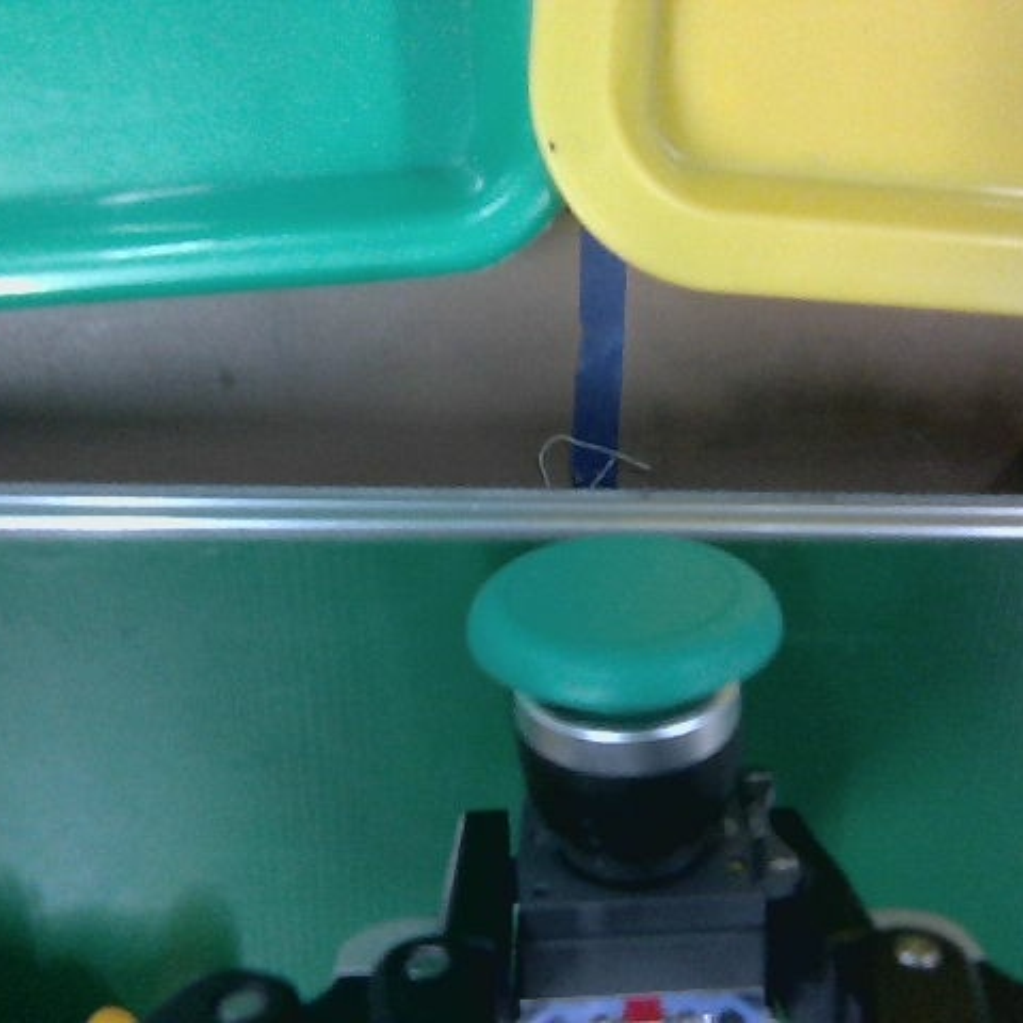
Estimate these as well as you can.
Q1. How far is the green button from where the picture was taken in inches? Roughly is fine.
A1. 5 in.

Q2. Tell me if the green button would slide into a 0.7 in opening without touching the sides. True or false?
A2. False.

